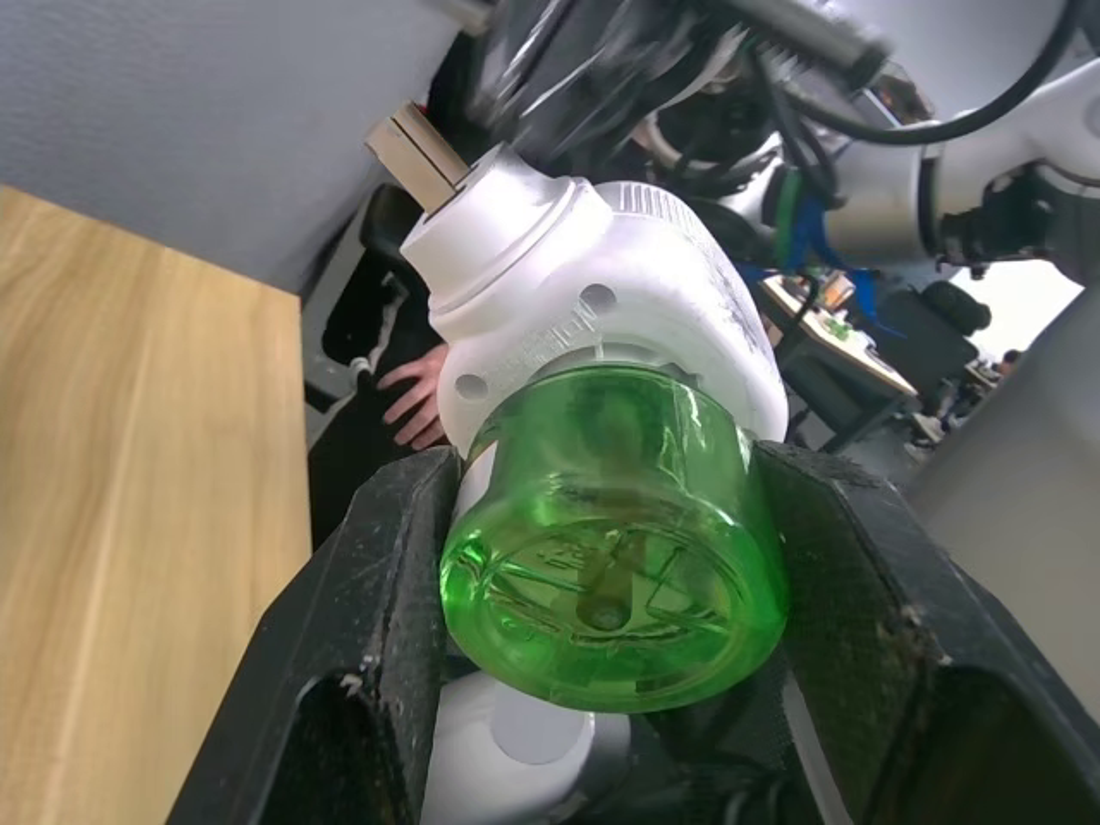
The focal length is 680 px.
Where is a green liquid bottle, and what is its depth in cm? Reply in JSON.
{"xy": [609, 559], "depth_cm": 8.2}
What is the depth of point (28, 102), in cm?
62.2
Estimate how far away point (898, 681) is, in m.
0.060
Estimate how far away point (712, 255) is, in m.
0.114
